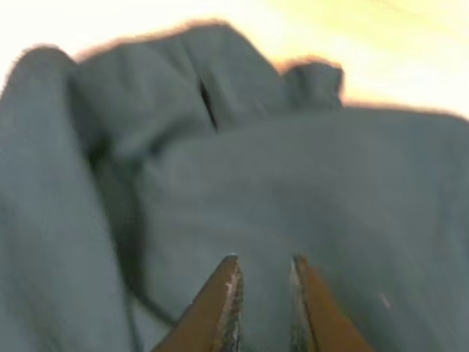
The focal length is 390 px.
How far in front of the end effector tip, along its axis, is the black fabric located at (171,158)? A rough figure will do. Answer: 14 cm
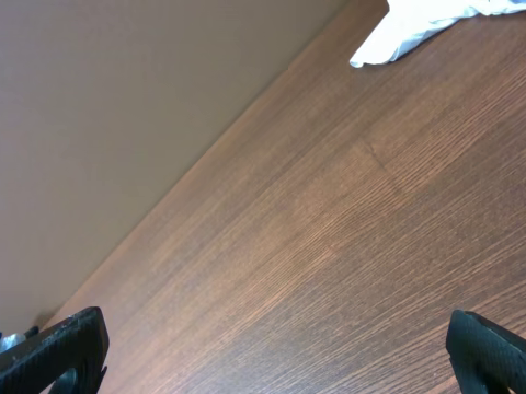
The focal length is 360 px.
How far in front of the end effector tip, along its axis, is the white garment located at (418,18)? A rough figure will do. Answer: 34 cm
